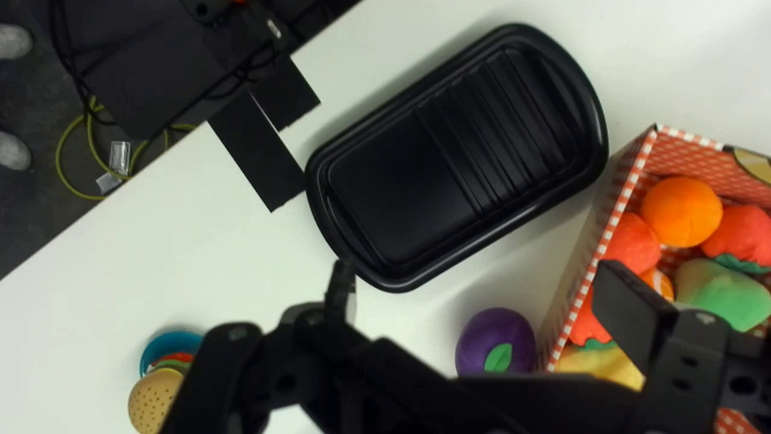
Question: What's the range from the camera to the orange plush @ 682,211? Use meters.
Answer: 0.342 m.

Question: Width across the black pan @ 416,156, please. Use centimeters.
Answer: 15.7 cm.

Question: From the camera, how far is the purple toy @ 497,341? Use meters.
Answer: 0.374 m.

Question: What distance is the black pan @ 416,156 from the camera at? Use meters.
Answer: 0.411 m.

